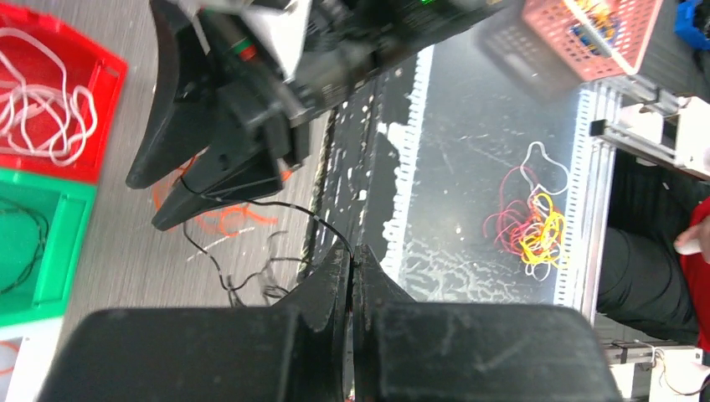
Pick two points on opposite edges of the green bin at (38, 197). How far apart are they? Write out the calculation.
Actual span ~ 12.0 cm
Edge pixels: (47, 177), (47, 317)
Apparent span = 317 - 177 = 140 px
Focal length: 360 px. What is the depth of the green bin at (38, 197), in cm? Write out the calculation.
Distance from the camera = focal length * actual span / apparent span = 360 * 12.0 / 140 = 30.9 cm
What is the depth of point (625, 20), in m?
0.644
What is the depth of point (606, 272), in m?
0.736
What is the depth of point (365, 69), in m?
0.202
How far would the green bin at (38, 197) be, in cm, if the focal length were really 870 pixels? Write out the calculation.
Distance from the camera = focal length * actual span / apparent span = 870 * 12.0 / 140 = 74.6 cm
